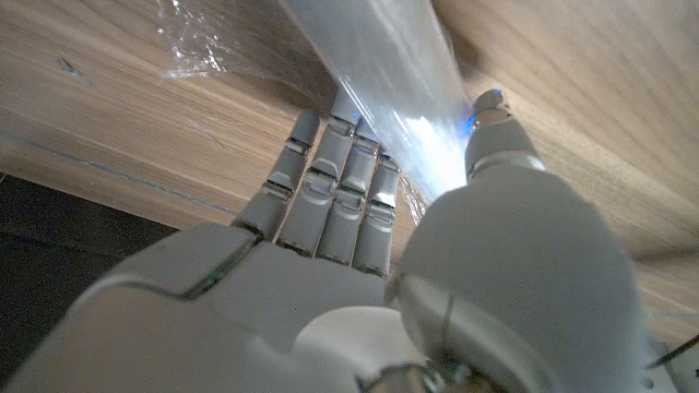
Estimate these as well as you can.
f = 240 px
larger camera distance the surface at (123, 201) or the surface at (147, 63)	The surface at (123, 201).
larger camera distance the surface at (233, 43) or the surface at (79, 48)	The surface at (79, 48).
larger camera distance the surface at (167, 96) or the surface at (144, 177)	The surface at (144, 177).
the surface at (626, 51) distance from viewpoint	11.0 centimeters.
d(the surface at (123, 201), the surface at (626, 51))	71.0 centimeters.
